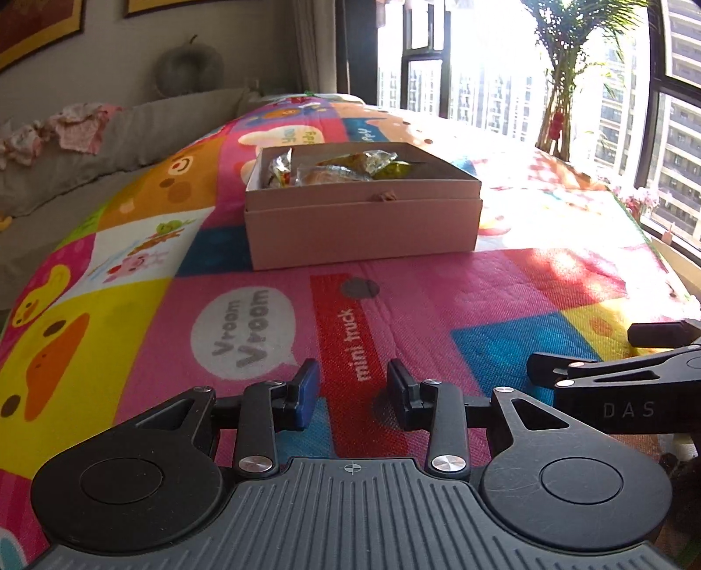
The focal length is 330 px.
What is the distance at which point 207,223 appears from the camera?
345 mm

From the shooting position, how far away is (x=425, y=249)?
277 millimetres

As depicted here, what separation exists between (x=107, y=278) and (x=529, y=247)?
42.9 cm

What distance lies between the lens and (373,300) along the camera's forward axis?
22.8cm

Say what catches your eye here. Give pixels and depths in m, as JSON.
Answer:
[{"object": "colourful cartoon-print woven play mat", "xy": [438, 307], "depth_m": 0.222}]

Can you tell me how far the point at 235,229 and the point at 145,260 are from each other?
102 mm

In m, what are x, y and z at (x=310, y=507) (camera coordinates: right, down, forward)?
(-0.007, 0.039, 0.050)

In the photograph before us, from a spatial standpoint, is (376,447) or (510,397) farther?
(376,447)

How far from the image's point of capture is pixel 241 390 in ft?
0.525

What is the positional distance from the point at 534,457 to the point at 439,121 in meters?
0.641

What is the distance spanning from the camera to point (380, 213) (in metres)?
0.252

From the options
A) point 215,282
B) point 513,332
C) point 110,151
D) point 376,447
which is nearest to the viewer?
point 376,447

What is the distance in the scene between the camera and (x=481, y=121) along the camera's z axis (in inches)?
98.75

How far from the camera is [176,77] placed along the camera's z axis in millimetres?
1087

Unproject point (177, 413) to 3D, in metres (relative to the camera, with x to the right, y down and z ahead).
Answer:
(-0.049, 0.035, 0.078)

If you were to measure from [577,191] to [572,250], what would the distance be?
0.282 m

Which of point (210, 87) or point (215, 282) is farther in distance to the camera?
point (210, 87)

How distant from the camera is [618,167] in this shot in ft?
4.837
